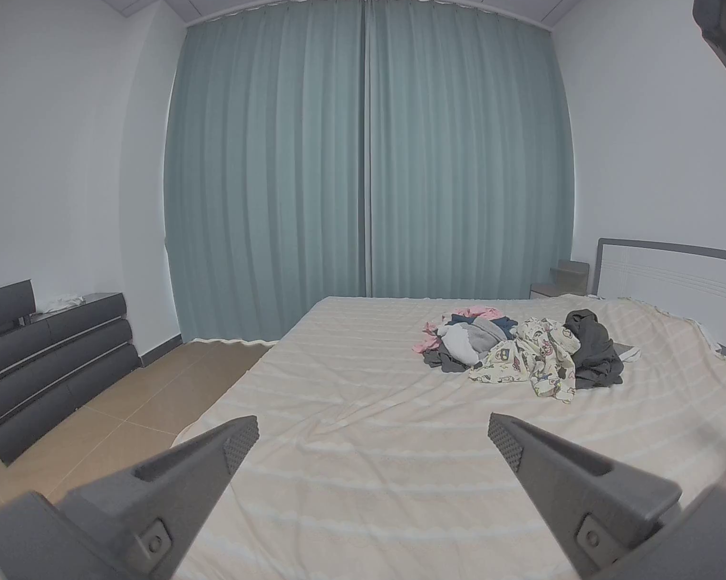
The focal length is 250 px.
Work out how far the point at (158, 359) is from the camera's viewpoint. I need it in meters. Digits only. 1.533
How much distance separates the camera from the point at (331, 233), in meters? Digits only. 1.697
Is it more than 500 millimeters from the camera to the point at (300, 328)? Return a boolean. True
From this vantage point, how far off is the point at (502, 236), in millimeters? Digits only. 1675
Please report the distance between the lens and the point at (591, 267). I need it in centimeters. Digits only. 145.1
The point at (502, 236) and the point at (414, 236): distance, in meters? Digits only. 0.686
